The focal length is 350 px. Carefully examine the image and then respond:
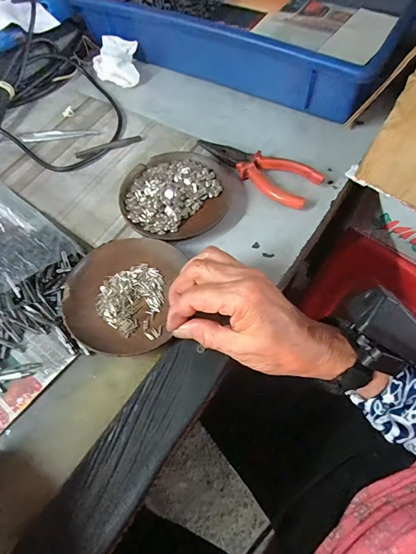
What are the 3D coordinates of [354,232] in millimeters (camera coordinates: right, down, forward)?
(212, -64, 510)

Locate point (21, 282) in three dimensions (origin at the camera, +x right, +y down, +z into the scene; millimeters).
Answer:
(-169, 5, 319)

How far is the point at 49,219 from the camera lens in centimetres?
37.2

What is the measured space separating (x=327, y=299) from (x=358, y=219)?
0.141m

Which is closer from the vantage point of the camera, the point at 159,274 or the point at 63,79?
the point at 159,274

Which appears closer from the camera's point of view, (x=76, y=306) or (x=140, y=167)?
(x=76, y=306)

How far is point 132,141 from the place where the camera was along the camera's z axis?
1.401 ft

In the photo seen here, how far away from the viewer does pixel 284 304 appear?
0.252 metres

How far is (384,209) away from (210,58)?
29.4 centimetres

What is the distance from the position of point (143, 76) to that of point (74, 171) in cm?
18.8

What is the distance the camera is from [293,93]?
42.4 cm

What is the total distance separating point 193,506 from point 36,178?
762mm

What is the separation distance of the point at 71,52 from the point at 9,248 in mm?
355

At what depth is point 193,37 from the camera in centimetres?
45.0

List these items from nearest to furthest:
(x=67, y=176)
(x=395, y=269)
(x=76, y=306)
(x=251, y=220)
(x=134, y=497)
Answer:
(x=134, y=497) < (x=76, y=306) < (x=251, y=220) < (x=67, y=176) < (x=395, y=269)

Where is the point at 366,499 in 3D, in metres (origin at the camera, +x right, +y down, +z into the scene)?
(0.149, 0.209, 0.327)

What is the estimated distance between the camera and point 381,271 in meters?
0.509

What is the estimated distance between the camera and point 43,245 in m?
0.333

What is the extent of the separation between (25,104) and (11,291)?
11.85 inches

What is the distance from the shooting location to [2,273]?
1.034 ft

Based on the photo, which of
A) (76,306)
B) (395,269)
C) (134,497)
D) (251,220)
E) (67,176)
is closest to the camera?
(134,497)

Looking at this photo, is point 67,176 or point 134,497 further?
point 67,176

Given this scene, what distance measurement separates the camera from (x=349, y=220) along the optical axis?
0.502 metres
